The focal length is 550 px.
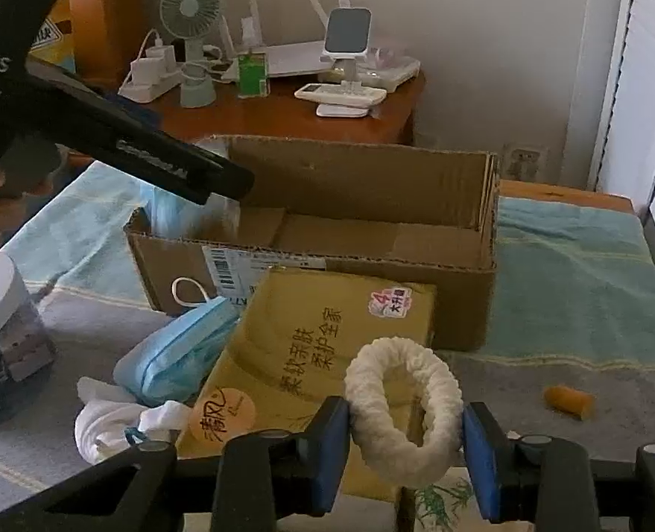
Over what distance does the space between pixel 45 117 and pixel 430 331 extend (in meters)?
0.194

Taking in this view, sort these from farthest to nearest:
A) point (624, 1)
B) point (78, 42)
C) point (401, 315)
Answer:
point (78, 42) → point (624, 1) → point (401, 315)

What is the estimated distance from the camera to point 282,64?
89.7 centimetres

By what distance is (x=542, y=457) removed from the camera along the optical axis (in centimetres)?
8.7

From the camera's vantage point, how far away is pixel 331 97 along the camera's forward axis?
781 millimetres

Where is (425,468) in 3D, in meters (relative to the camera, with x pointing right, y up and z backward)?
(0.023, -0.049, -0.126)

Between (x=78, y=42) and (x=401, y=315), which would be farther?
(x=78, y=42)

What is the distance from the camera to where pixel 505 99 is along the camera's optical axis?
3.130 feet

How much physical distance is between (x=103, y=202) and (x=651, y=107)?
2.062 ft

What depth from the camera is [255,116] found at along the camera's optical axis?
799 mm

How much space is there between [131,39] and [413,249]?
0.799 meters

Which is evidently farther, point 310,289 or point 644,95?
point 644,95

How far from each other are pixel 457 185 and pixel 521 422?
0.189 meters

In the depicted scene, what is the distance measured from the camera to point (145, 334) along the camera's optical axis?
1.186 ft

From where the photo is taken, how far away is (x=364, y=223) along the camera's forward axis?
0.431 meters

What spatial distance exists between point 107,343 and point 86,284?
7.8 centimetres

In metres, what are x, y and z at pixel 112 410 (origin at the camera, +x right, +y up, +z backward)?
(-0.113, -0.072, -0.265)

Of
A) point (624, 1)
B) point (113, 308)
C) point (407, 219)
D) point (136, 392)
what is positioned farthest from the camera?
point (624, 1)

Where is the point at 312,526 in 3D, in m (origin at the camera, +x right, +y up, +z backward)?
(-0.009, -0.108, -0.214)

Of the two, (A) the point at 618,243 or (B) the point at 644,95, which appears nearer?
(A) the point at 618,243

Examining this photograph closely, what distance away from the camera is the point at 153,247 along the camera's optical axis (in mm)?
331

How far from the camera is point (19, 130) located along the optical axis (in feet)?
0.563

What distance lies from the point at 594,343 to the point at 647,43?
530 millimetres
